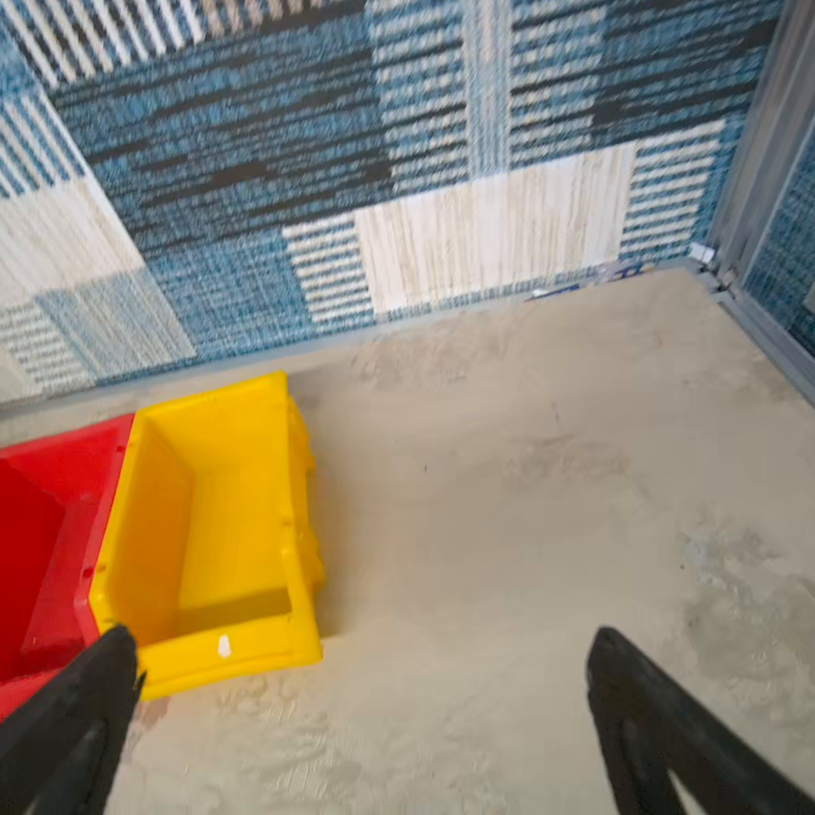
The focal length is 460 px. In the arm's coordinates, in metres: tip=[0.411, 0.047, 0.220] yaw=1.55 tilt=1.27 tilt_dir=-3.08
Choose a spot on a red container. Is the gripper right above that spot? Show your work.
Red container: at (1, 623)
Where the gripper would land: (455, 807)
Error right in the image ≈ -0.304 m
Error up in the image ≈ 0.094 m
Image right, in the arm's axes = (cos(yaw), sin(yaw)) = (cos(1.55), sin(1.55)) = (0.021, 1.000)
Image up, in the arm's axes = (-sin(yaw), cos(yaw)) = (-1.000, 0.021)
Move = error right · image right + error up · image up = -0.304 · (0.021, 1.000) + 0.094 · (-1.000, 0.021) = (-0.100, -0.302) m
New position = tip + move = (0.411, 0.047) + (-0.100, -0.302) = (0.311, -0.255) m
Length of the move = √((-0.100)² + (-0.302)²) = 0.318 m
Lined up (within 0.02 m)? 0.318 ≥ 0.02, so no
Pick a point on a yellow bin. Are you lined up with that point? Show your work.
Yellow bin: at (209, 572)
Where the gripper would land: (455, 807)
Error right in the image ≈ -0.163 m
Error up in the image ≈ 0.127 m
Image right, in the arm's axes = (cos(yaw), sin(yaw)) = (cos(1.55), sin(1.55)) = (0.021, 1.000)
Image up, in the arm's axes = (-sin(yaw), cos(yaw)) = (-1.000, 0.021)
Move = error right · image right + error up · image up = -0.163 · (0.021, 1.000) + 0.127 · (-1.000, 0.021) = (-0.130, -0.160) m
New position = tip + move = (0.411, 0.047) + (-0.130, -0.160) = (0.281, -0.113) m
Length of the move = √((-0.130)² + (-0.160)²) = 0.206 m
Lined up (within 0.02 m)? 0.206 ≥ 0.02, so no
